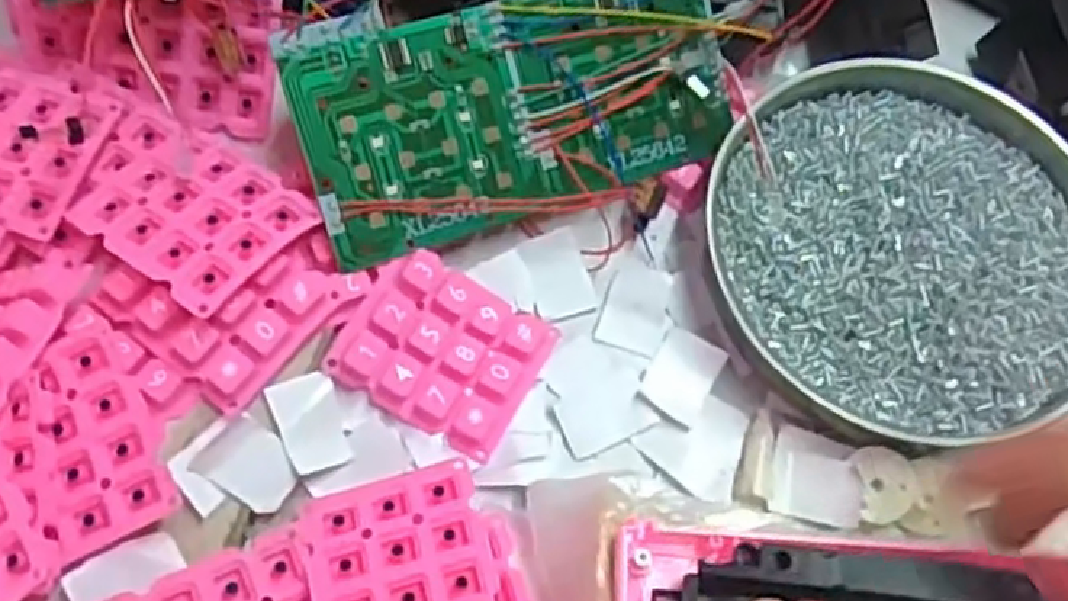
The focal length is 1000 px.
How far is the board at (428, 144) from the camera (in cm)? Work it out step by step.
Edge pixels: (371, 8), (448, 243)
True size ~ 7.7 cm
Size in pixels = sqrt((448 - 371)**2 + (243 - 8)**2) = 247 px
Distance = focal length * true size / size in pixels = 1000 * 7.7 / 247 = 31.2 cm
